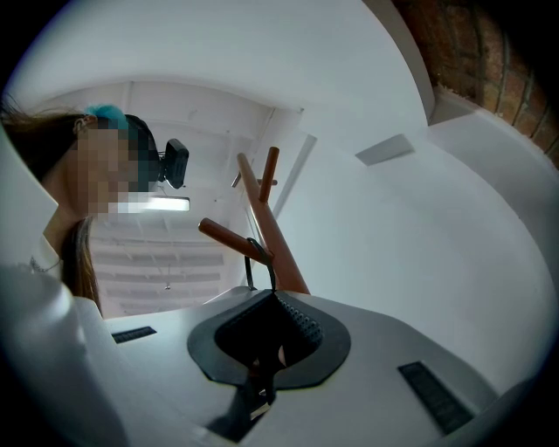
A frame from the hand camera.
Which lies at a shorter distance from the camera: the spot at (232, 268) or the spot at (254, 303)? Return JSON. -> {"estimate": "spot at (254, 303)"}
Does the spot at (318, 251) lie farther from the camera than the spot at (225, 220)? Return JSON. -> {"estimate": false}
Does the spot at (359, 223) appear deeper in the image than the spot at (397, 221)? Return JSON. -> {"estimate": true}
Roughly how far is the spot at (232, 268) from the spot at (225, 220) in the actual scene, in metres? Round it. Return JSON. -> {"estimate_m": 1.00}
how far away is the spot at (300, 243) from the camera in this shot
Answer in metres. Round it. Return JSON. -> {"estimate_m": 0.97}
Let me check the distance from the spot at (359, 223) to the spot at (397, 221). Answer in metres. Round it. Return JSON. -> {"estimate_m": 0.18}
